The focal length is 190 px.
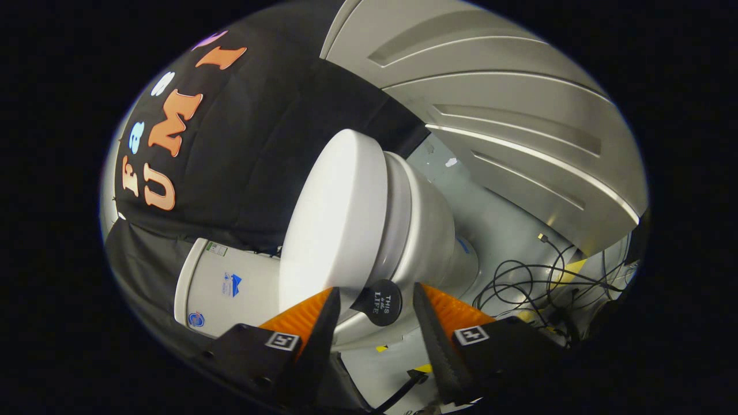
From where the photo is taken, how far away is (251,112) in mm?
655

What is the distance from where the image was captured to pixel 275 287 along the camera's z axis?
46.1 cm

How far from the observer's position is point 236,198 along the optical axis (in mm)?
976

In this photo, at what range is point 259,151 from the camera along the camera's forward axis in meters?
0.834

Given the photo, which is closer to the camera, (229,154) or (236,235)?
(229,154)

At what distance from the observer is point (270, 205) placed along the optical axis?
111.8cm

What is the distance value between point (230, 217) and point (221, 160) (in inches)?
20.27

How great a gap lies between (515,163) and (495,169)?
8.2 centimetres

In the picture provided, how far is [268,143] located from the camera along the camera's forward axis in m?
0.823

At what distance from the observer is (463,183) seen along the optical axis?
1.968ft

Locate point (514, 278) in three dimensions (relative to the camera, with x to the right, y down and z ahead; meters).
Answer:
(0.352, 0.197, 0.334)

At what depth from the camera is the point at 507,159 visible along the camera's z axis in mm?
227

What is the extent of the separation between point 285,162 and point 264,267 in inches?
27.63

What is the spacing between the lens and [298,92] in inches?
26.80

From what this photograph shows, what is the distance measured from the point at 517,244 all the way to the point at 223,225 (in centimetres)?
168.3

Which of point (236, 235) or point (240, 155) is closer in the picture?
point (240, 155)

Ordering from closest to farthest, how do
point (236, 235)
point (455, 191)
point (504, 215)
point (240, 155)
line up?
point (504, 215) → point (455, 191) → point (240, 155) → point (236, 235)

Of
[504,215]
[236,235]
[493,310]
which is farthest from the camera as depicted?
[236,235]

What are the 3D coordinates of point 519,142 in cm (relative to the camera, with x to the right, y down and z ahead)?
(18.3, -9.9, 16.3)

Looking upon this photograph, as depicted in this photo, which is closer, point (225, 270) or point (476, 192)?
point (225, 270)

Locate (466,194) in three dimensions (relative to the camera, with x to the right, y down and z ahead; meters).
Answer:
(0.315, -0.063, 0.576)

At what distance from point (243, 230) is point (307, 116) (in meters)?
1.064

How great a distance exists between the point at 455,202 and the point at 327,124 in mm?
772
